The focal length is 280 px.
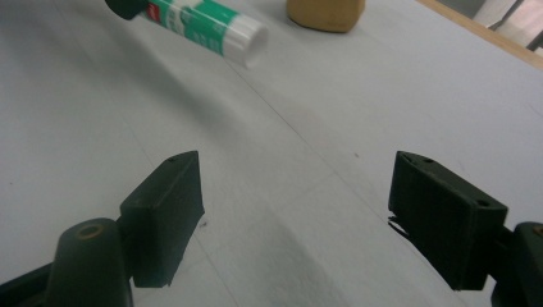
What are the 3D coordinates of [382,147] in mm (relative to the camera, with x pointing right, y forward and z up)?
(83, 208, 4)

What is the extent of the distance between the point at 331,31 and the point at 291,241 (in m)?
0.234

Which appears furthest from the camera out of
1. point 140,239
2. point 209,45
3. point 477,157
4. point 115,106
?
point 477,157

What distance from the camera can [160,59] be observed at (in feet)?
0.738

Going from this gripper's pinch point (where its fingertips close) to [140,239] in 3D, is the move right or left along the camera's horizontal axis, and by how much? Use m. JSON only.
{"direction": "left", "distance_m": 0.040}

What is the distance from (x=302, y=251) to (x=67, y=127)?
0.163 m

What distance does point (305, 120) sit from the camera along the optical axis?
21.1 cm

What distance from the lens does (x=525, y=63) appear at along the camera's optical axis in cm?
32.3

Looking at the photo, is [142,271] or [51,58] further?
[51,58]

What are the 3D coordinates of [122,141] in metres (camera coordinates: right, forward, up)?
(-0.094, 0.174, 0.007)

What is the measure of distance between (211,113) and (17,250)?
12.8 centimetres

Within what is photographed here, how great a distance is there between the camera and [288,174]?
180mm

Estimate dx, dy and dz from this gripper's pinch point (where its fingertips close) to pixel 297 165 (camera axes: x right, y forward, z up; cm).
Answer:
(0.9, 7.3, -0.2)

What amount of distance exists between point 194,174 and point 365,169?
136mm

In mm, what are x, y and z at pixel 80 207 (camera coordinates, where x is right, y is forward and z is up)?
(-101, 146, -29)

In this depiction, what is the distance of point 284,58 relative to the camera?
0.837 feet

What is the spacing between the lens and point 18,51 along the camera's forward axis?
20.5cm

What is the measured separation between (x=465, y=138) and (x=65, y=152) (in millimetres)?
291

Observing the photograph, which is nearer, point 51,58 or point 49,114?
point 49,114

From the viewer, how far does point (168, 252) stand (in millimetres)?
72

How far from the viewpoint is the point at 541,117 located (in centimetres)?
26.6

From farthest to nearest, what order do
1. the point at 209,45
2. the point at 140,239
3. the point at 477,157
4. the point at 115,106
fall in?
the point at 477,157, the point at 115,106, the point at 209,45, the point at 140,239

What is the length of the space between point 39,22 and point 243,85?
17.7 cm

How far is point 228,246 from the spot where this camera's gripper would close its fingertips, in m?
0.063

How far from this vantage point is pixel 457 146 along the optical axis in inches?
8.75

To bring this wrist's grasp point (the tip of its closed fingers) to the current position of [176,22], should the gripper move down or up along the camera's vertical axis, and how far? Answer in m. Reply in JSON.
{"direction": "up", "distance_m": 0.083}
